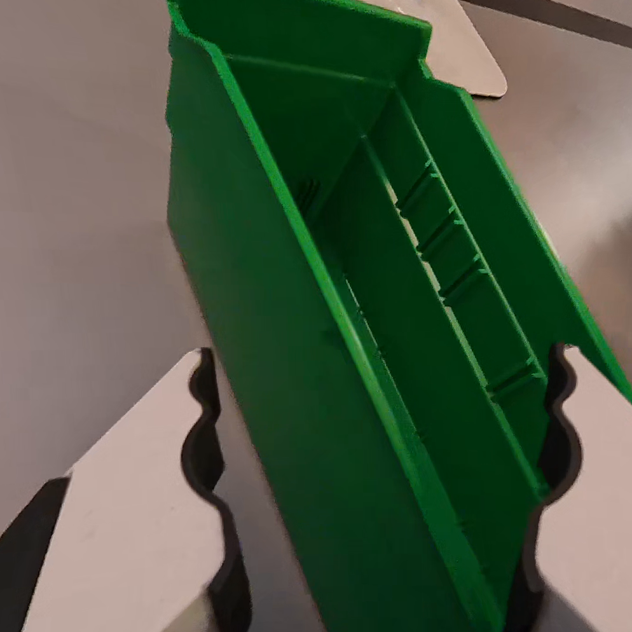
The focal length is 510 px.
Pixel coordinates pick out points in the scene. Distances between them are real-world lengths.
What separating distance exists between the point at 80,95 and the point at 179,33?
12.2 cm

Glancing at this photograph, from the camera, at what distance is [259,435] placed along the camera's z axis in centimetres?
19.6

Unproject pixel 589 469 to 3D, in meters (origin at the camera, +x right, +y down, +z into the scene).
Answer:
(0.047, 0.026, 0.080)

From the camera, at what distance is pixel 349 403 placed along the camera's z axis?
131mm

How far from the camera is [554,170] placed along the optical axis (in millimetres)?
436

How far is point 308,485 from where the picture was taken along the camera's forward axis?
0.163 meters

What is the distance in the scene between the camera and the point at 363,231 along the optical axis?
25.4 centimetres

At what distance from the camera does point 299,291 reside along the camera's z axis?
14.4cm

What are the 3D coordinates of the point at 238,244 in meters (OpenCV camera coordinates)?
(-0.024, -0.022, 0.175)

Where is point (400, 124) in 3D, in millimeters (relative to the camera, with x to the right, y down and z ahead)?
(38, -81, 234)

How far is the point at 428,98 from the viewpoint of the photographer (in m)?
0.222

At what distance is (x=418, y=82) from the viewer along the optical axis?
0.740 ft

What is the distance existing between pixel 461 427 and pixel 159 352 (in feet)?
0.420

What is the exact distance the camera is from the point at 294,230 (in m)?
0.139
